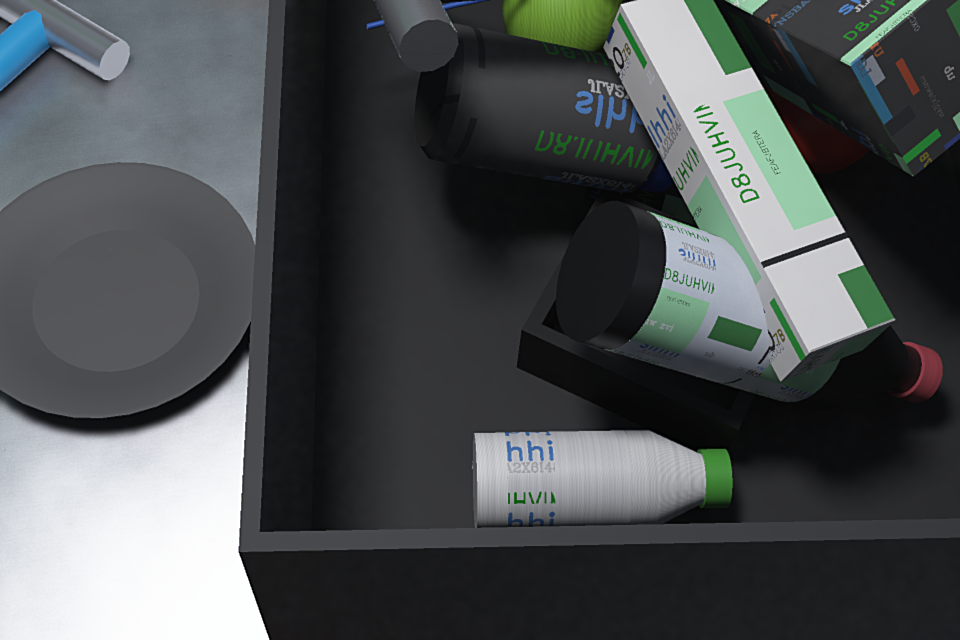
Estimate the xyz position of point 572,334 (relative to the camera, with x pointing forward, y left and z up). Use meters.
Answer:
(0.624, -0.043, -0.007)

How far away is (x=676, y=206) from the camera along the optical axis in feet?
2.549

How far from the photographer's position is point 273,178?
21.09 inches

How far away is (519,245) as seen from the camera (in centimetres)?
78.2

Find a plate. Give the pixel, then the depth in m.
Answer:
(119, 289), 0.756 m

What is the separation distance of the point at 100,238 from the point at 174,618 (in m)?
0.231

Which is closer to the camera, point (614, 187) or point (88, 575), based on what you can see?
point (88, 575)

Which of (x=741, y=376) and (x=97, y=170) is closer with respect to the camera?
(x=741, y=376)

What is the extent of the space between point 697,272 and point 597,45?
24.5 centimetres

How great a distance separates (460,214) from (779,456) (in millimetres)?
231

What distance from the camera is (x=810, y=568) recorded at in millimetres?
495

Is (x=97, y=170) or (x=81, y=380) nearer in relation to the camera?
(x=81, y=380)

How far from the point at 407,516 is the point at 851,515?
0.234 meters

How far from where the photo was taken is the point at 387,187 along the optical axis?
79.9cm

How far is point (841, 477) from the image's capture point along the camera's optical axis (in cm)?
71.7

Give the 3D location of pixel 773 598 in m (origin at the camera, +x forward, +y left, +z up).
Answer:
(0.526, -0.115, -0.109)

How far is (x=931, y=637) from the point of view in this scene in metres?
0.583

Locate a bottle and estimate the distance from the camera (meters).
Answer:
[592,478], 0.659 meters

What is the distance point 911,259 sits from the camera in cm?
78.8
